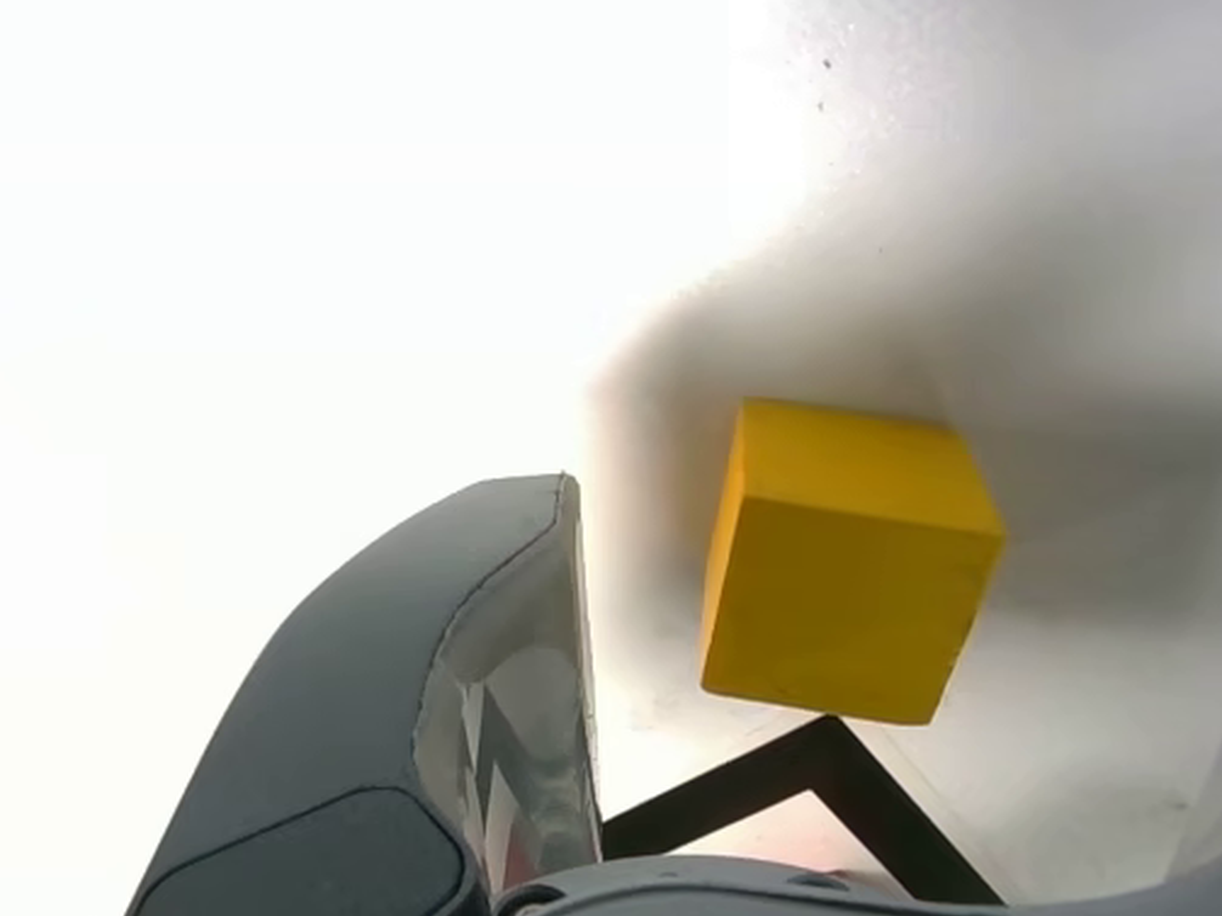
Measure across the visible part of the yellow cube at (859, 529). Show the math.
Real span ~ 5.3 cm
Edges: (827, 710), (879, 418)
Span in the image = sqrt((879 - 827)**2 + (710 - 418)**2) = 297 px
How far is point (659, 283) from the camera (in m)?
0.168
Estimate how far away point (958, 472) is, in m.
0.159
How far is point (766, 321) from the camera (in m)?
0.169
